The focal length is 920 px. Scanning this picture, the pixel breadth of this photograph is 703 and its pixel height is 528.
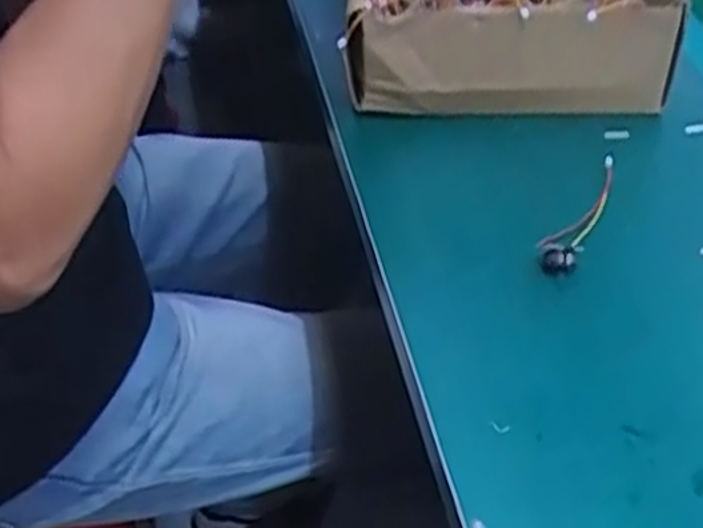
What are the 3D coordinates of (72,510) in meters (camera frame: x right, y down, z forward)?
(-0.188, 0.166, 0.628)

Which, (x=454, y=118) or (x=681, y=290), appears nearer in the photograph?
(x=681, y=290)

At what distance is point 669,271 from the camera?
17.64 inches

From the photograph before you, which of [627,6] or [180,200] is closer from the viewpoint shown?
[627,6]

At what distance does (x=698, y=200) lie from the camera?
486 millimetres

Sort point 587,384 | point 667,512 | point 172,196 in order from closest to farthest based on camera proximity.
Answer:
1. point 667,512
2. point 587,384
3. point 172,196

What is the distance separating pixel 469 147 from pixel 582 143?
6.3 centimetres

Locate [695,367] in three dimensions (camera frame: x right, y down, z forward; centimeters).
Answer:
(15.2, 4.6, 40.4)

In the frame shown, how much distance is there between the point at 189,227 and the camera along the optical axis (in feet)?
2.777

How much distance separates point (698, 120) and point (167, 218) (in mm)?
464

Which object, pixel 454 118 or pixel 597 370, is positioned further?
pixel 454 118

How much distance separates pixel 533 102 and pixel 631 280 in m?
0.139

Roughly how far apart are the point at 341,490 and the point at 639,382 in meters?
0.607

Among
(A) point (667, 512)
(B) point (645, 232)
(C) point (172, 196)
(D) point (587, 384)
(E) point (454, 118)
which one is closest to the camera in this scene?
(A) point (667, 512)

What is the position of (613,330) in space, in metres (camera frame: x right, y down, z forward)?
(0.121, 0.030, 0.423)

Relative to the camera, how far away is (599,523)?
0.346 metres

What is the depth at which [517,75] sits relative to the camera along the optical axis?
52.5 cm

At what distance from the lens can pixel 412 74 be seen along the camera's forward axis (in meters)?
0.510

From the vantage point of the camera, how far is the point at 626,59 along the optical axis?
1.679 ft

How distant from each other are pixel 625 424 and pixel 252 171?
1.750 ft

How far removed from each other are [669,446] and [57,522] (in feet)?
1.417

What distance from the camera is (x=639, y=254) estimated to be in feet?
1.488

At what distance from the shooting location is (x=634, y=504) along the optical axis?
353 millimetres
